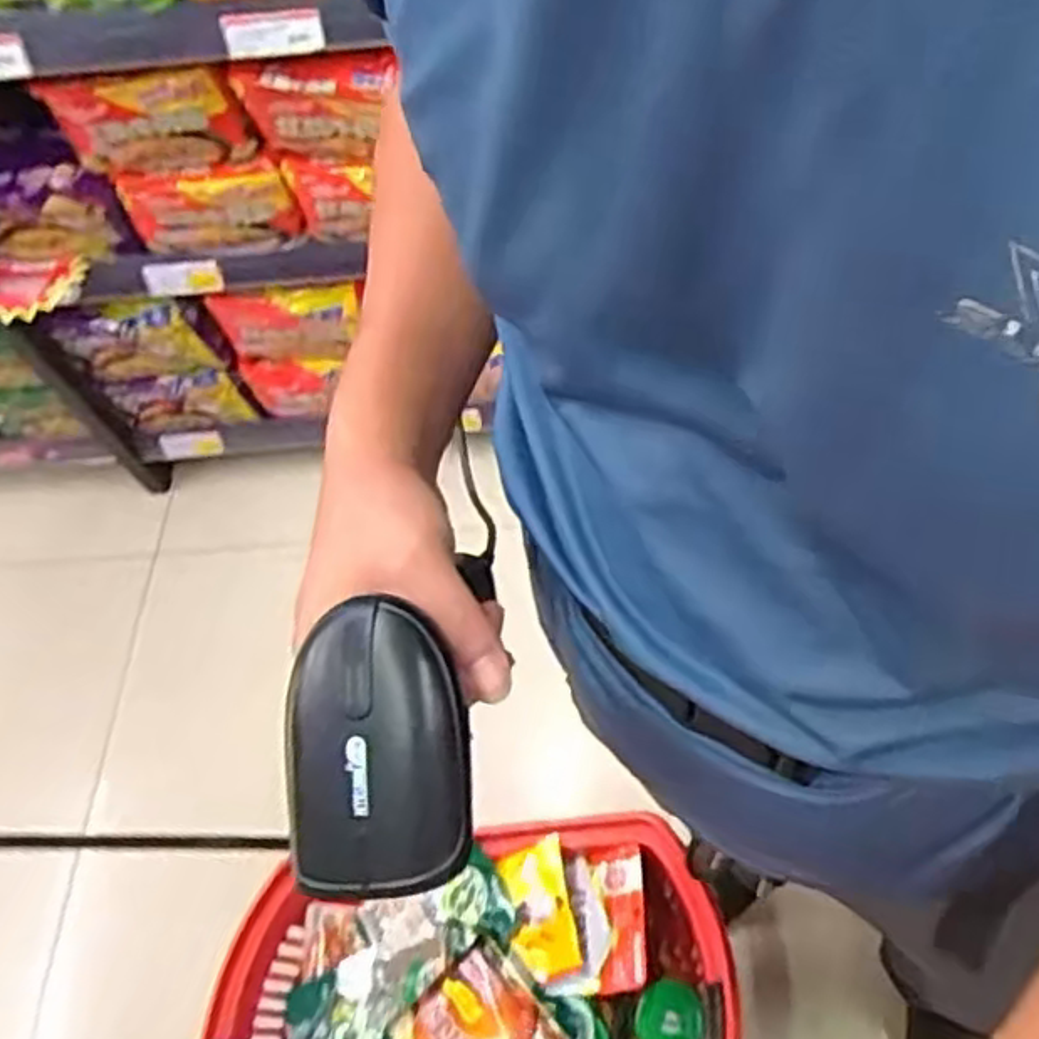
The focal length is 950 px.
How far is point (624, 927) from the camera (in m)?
0.892
